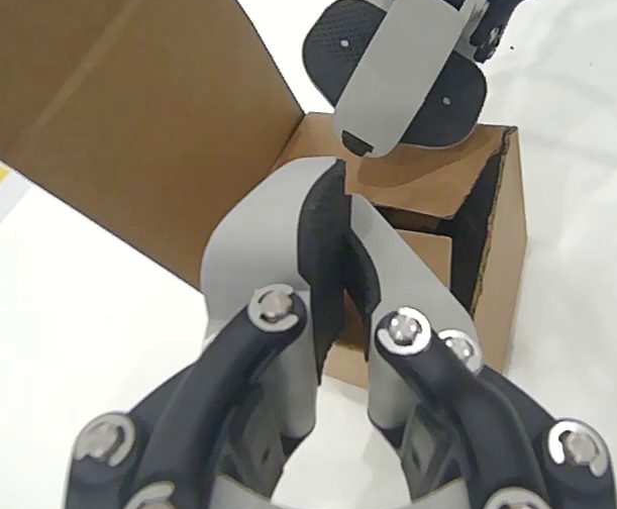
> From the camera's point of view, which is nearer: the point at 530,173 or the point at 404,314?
the point at 404,314
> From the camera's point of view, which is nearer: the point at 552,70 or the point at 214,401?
the point at 214,401
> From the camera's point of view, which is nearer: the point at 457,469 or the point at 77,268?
the point at 457,469
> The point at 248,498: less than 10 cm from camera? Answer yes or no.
yes
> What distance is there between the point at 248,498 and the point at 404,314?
3.9 cm
